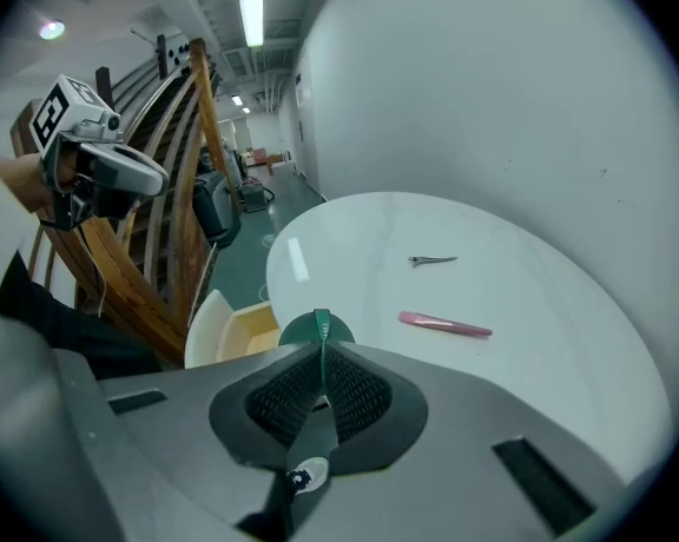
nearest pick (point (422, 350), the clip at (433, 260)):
point (422, 350)
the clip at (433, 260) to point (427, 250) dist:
1.2 inches
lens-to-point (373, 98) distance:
29.3 inches
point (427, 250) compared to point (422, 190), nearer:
point (427, 250)
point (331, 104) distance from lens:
48.2 inches
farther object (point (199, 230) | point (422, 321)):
point (199, 230)
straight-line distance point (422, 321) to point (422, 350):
1.4 inches
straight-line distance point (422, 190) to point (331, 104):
52.4 inches
